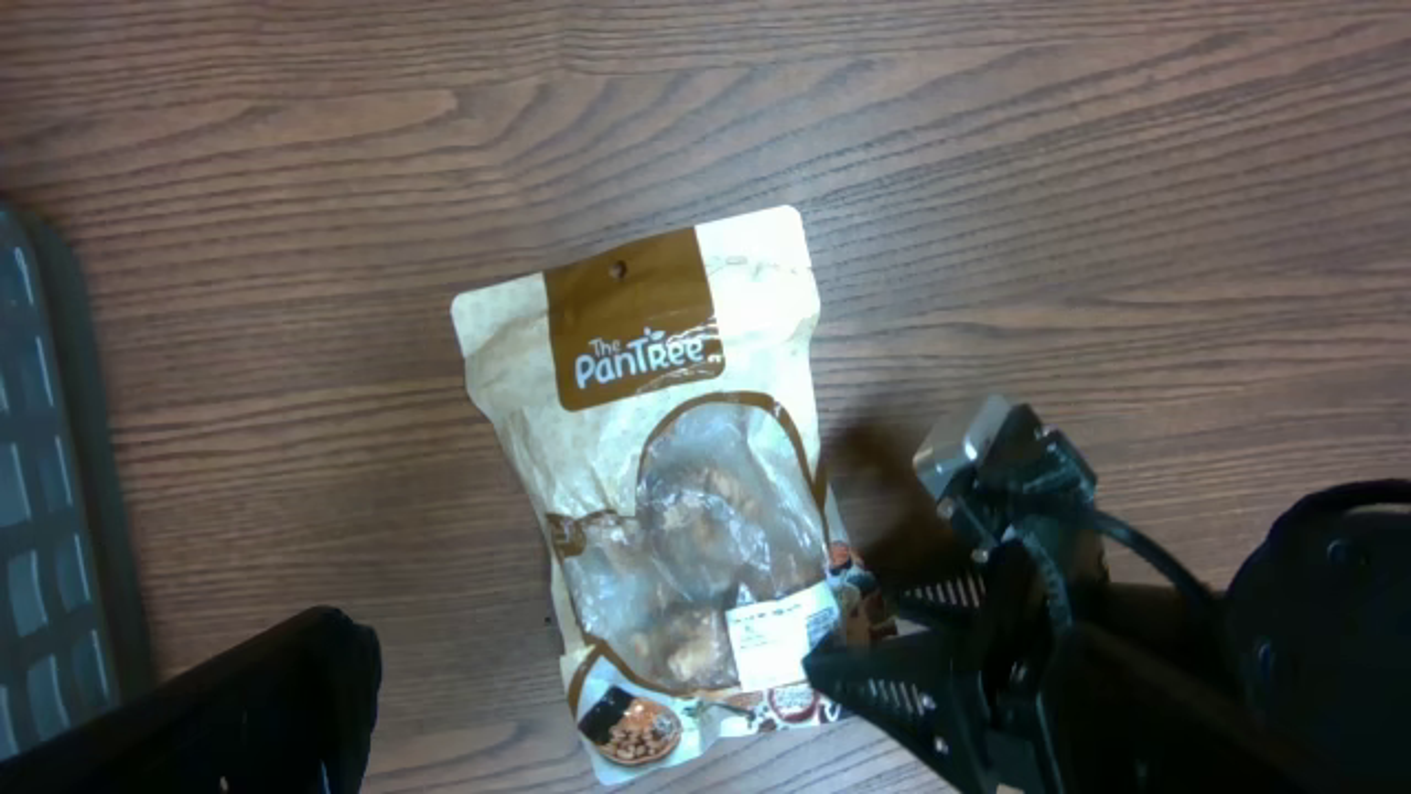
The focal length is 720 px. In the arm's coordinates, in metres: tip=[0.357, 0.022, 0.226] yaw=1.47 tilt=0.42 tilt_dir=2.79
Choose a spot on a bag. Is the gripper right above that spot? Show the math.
Bag: at (660, 486)
Where the gripper would land: (651, 454)
Gap right in the image ≈ 0.004 m
Gap up in the image ≈ -0.014 m
Image right, in the arm's axes = (cos(yaw), sin(yaw)) = (cos(1.47), sin(1.47)) = (0.101, 0.995)
Image up, in the arm's axes = (-sin(yaw), cos(yaw)) = (-0.995, 0.101)
Move = gap right × image right + gap up × image up = 0.004 × (0.101, 0.995) + (-0.014) × (-0.995, 0.101) = (0.014, 0.003) m
Target = tip + move = (0.357, 0.022) + (0.014, 0.003) = (0.371, 0.025) m
Distance to move = √(0.014² + 0.003²) = 0.014 m
Lined up (within 0.02 m)? 0.014 < 0.02, so yes
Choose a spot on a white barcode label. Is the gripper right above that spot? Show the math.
White barcode label: at (770, 636)
Where the gripper would land: (651, 454)
Gap right in the image ≈ 0.051 m
Gap up in the image ≈ -0.076 m
Image right, in the arm's axes = (cos(yaw), sin(yaw)) = (cos(1.47), sin(1.47)) = (0.101, 0.995)
Image up, in the arm's axes = (-sin(yaw), cos(yaw)) = (-0.995, 0.101)
Move = gap right × image right + gap up × image up = 0.051 × (0.101, 0.995) + (-0.076) × (-0.995, 0.101) = (0.081, 0.043) m
Target = tip + move = (0.357, 0.022) + (0.081, 0.043) = (0.438, 0.065) m
Distance to move = √(0.081² + 0.043²) = 0.092 m
Lined up (within 0.02 m)? 0.092 ≥ 0.02, so no
